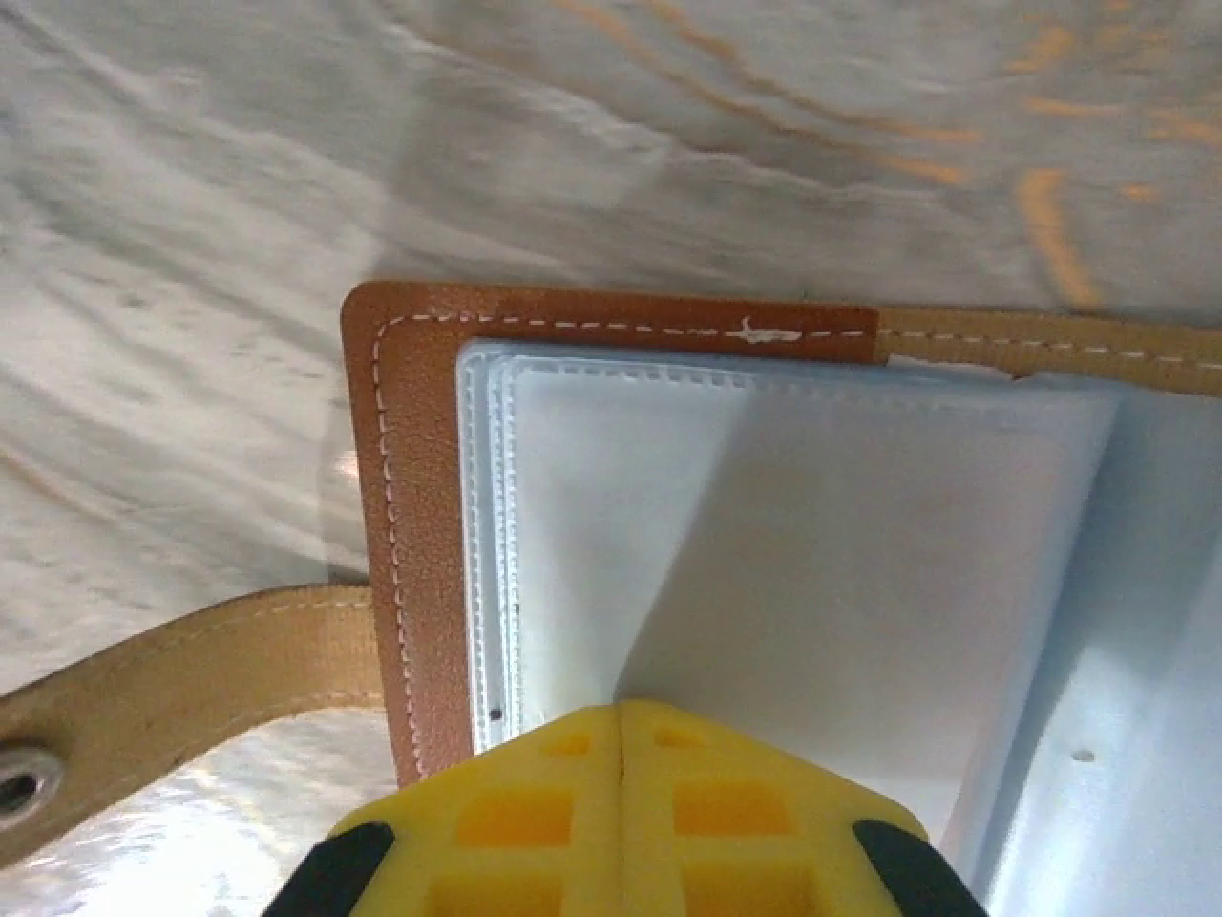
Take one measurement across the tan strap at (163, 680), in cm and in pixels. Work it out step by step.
Real size ≈ 1.8 cm
Edges: (143, 633), (195, 756)
Size in the image = √((195 - 143)² + (756 - 633)²) = 134 px
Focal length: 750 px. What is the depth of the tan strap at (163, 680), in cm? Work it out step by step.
Distance = focal length · real size / size in the image = 750 · 1.8 / 134 = 10.1 cm
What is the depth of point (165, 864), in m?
0.135
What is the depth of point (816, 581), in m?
0.085
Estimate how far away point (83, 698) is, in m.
0.090
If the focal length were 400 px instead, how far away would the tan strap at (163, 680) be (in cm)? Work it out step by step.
Distance = focal length · real size / size in the image = 400 · 1.8 / 134 = 5.4 cm
